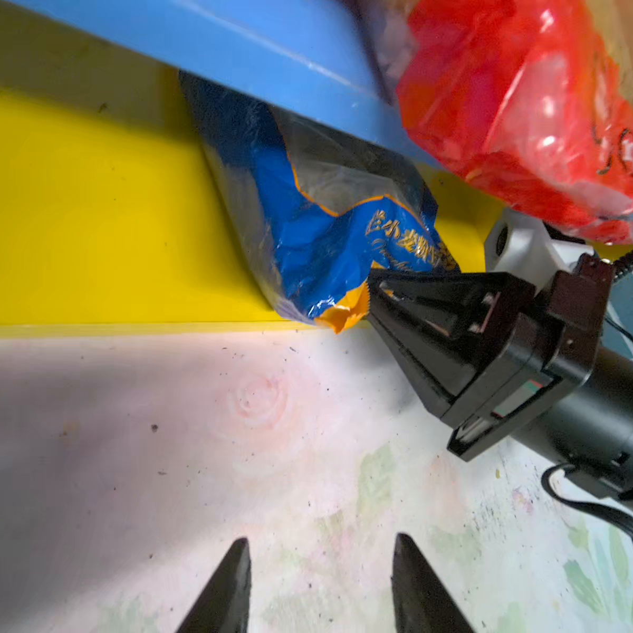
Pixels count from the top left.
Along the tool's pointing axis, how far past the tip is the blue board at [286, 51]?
0.039 metres
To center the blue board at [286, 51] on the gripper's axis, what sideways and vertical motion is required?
left: 0.006 metres, then up: 0.107 metres
